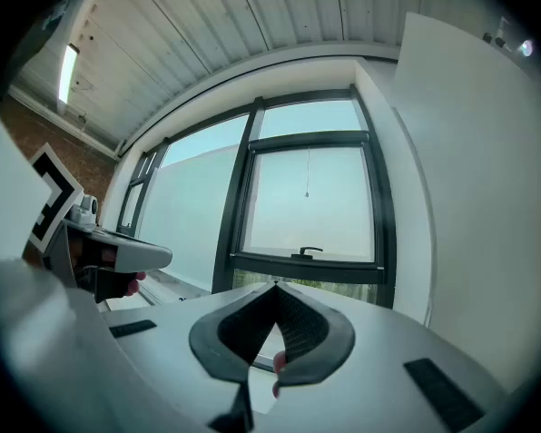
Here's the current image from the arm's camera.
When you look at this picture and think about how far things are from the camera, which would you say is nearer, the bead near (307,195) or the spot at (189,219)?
The bead near (307,195)
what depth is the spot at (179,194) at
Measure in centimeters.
125.0 cm
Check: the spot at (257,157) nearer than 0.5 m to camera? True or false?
False
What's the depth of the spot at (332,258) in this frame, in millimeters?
683 mm
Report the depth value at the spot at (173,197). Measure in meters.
1.279 m
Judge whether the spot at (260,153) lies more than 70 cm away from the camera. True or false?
True
